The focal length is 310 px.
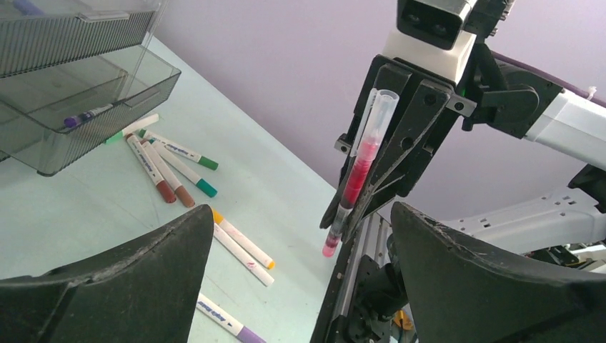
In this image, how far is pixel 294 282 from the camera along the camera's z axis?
42.4cm

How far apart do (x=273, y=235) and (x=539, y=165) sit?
582 mm

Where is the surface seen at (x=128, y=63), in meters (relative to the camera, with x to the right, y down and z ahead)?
(-0.247, -0.152, 0.427)

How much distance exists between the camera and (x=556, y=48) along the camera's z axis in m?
0.573

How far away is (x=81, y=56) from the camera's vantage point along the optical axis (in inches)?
11.94

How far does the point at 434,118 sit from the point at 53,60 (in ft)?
1.059

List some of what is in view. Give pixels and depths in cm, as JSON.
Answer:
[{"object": "open drawer", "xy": [78, 93], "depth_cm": 34.3}]

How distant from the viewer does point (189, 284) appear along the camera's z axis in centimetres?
11.7

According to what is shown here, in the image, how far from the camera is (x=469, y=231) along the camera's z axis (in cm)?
41.1

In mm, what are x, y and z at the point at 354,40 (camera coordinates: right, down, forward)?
(109, -288, 666)

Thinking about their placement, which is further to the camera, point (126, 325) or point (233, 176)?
point (233, 176)

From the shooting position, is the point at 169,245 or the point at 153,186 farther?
the point at 153,186

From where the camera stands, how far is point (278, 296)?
387mm

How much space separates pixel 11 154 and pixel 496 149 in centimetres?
76.8

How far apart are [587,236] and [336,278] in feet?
1.083

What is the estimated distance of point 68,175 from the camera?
331mm

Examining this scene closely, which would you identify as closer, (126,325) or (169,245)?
(126,325)

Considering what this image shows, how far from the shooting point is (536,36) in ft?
1.891
